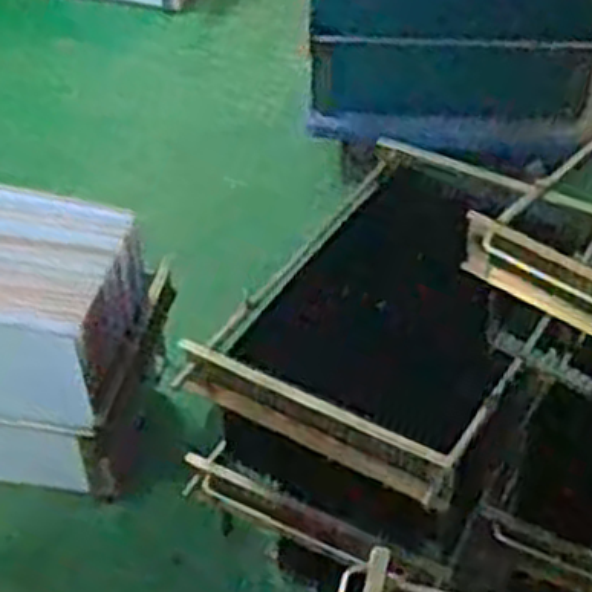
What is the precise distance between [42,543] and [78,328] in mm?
377

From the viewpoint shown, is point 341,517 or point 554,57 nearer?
point 341,517

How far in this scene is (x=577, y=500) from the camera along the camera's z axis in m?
1.638

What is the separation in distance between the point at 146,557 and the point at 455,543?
519mm

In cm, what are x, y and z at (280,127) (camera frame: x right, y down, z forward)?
(-3.8, -42.4, 279.2)

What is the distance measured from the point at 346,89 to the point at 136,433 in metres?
1.047

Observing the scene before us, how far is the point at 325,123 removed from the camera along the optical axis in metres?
2.611

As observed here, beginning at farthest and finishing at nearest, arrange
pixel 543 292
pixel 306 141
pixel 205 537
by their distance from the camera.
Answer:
pixel 306 141 > pixel 205 537 > pixel 543 292

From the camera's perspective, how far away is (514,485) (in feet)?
5.477

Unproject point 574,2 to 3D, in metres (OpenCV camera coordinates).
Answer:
(0.606, -0.639, 2.401)

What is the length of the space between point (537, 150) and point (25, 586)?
56.81 inches

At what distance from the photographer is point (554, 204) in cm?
171.5

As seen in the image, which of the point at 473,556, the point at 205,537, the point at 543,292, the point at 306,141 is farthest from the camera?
the point at 306,141

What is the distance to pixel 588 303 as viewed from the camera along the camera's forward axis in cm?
137.8

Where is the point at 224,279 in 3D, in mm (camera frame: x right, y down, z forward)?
(-174, -41, 2710)

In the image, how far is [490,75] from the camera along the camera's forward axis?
2508 millimetres

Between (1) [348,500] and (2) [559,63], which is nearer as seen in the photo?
(1) [348,500]

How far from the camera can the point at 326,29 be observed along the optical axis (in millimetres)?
2502

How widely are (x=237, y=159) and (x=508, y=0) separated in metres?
0.777

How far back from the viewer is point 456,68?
8.270ft

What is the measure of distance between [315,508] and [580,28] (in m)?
1.282

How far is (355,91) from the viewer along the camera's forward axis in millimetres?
2555
